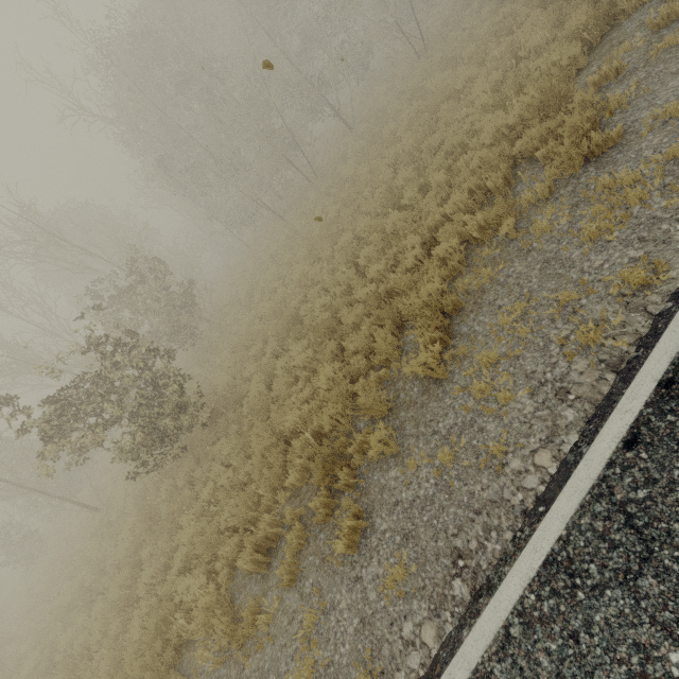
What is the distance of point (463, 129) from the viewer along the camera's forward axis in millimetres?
8703

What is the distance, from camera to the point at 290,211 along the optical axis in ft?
66.0

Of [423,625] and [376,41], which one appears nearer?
[423,625]

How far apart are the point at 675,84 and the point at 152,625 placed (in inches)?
469

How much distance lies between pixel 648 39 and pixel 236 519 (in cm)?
1095

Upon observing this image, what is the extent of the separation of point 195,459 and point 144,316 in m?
10.2

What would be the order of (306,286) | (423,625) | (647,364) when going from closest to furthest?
(647,364), (423,625), (306,286)

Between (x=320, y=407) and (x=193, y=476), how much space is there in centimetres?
520

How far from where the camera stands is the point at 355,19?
21.7 m

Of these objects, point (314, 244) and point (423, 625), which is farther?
point (314, 244)

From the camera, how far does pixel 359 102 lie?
24.8 meters

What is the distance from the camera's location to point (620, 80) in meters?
5.60

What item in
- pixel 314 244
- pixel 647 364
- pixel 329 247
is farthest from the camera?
pixel 314 244

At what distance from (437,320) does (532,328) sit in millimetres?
1269

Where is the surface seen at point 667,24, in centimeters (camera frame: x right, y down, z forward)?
(530, -508, 548)

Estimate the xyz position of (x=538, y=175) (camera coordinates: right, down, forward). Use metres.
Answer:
(3.40, -2.80, 5.80)

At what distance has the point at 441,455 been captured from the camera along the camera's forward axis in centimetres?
419

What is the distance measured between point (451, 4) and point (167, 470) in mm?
26377

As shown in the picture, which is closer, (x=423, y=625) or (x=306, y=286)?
(x=423, y=625)

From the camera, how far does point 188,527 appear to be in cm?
741

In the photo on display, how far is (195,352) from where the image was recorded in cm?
1750
